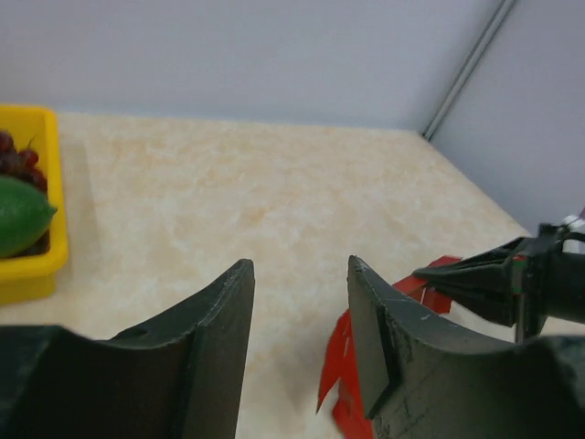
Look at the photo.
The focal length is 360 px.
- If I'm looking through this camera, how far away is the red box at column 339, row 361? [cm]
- 27.7 cm
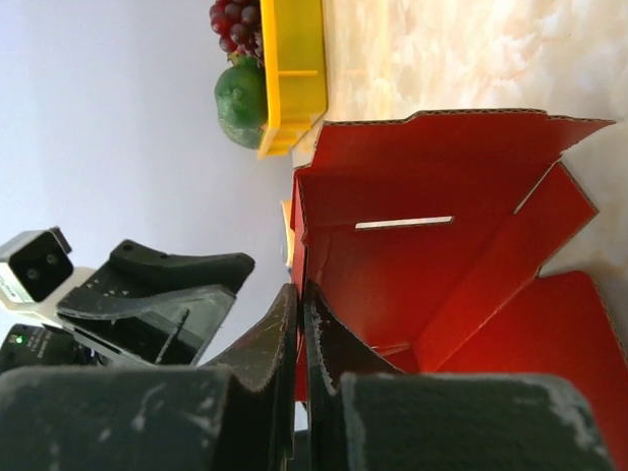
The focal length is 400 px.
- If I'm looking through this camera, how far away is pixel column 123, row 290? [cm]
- 28.6 cm
